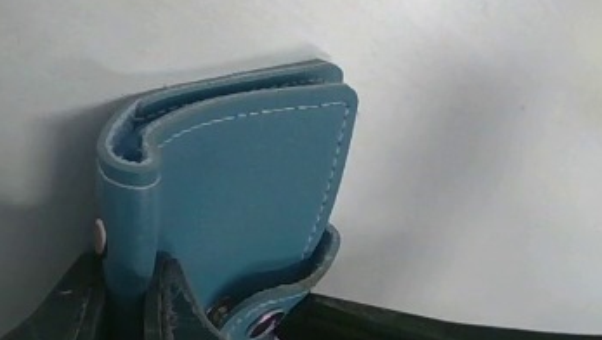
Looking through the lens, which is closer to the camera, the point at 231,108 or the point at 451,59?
the point at 231,108

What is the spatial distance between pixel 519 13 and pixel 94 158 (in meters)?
0.147

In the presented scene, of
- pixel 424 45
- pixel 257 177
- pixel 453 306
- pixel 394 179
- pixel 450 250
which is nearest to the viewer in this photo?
pixel 257 177

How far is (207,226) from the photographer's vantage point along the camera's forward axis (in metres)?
0.151

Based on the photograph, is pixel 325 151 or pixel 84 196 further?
pixel 325 151

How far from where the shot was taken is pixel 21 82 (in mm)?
115

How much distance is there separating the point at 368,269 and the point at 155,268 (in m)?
0.121

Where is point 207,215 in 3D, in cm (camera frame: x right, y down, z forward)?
(-1.9, 0.9, 14.9)

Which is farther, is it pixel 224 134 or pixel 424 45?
pixel 424 45

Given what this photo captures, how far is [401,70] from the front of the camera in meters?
0.200

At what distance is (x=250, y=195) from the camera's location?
0.514 feet

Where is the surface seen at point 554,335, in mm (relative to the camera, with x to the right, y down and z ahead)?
(59, 40, 193)

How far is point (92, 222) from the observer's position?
141 mm

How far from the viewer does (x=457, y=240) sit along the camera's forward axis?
282 millimetres

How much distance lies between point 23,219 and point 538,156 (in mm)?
221

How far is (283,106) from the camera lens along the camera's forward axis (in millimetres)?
152

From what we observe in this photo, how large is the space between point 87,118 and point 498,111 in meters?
0.161

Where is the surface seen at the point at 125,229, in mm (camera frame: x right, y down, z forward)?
(-29, 10, 123)

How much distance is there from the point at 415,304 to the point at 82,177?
17.7 cm

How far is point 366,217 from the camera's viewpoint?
0.736 feet

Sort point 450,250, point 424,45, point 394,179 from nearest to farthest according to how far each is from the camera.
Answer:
point 424,45
point 394,179
point 450,250

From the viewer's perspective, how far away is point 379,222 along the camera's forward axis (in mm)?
231
